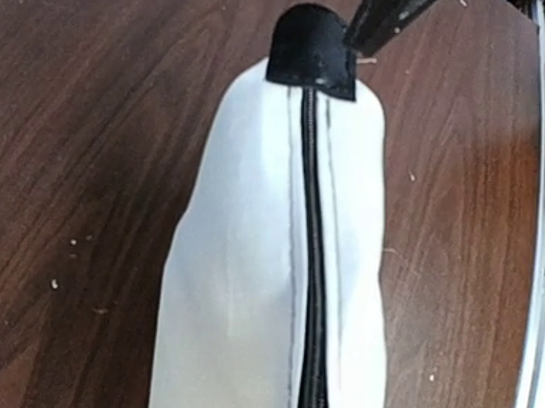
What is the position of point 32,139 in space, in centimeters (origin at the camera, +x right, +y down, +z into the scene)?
(-12.1, -3.2, 22.0)

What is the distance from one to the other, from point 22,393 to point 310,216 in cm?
15.0

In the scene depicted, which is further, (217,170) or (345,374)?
(217,170)

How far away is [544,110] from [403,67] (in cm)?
16.8

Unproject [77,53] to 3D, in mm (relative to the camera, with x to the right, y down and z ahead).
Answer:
(-110, -84, 247)

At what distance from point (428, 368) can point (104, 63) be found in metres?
0.251

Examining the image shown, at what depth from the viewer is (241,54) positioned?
287 millimetres

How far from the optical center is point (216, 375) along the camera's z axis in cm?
12.8

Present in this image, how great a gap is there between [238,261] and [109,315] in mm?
105

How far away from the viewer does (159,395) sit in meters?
0.151

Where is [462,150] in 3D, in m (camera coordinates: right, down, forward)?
(0.138, -0.039, 0.328)

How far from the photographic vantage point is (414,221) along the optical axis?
0.943 feet

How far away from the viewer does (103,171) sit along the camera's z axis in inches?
9.01

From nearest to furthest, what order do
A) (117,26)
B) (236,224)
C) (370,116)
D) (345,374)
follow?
(345,374)
(236,224)
(370,116)
(117,26)

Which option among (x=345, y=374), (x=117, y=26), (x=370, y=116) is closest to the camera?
(x=345, y=374)

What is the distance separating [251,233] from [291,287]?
0.019m

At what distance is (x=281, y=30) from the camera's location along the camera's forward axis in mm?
159

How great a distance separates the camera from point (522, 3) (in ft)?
1.655

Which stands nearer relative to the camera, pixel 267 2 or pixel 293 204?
pixel 293 204

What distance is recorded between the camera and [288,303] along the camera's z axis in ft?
0.400

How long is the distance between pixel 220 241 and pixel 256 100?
4.6 centimetres

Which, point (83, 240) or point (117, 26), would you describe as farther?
point (117, 26)

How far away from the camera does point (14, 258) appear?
198 mm
